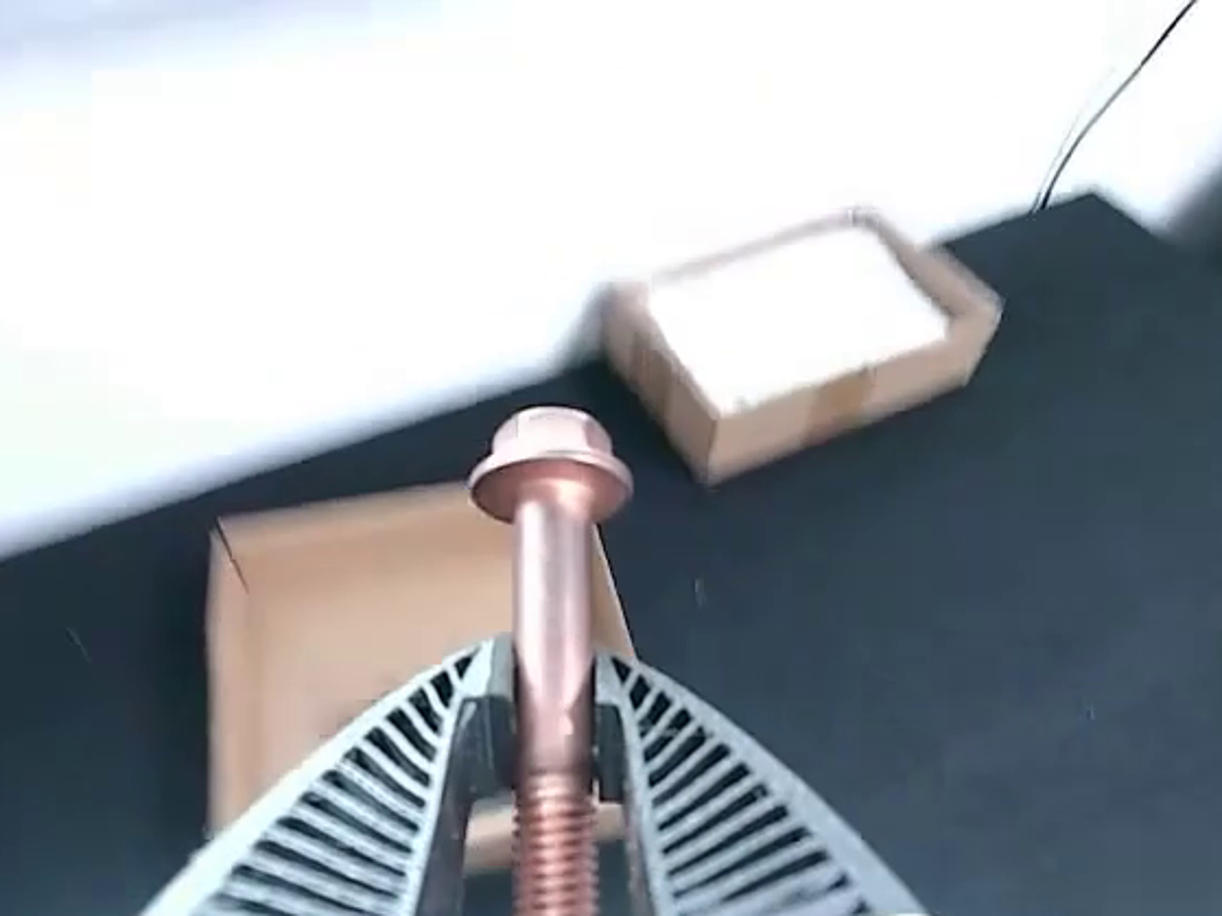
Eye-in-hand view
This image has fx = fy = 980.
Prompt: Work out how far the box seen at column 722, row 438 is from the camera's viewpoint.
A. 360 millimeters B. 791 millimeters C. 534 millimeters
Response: C. 534 millimeters

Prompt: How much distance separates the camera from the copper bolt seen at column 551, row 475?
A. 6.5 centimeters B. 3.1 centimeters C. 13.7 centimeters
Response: C. 13.7 centimeters

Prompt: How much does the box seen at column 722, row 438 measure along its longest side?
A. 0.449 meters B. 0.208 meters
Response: B. 0.208 meters

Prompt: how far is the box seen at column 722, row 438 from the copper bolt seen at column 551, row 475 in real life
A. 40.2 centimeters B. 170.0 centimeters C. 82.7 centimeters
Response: A. 40.2 centimeters

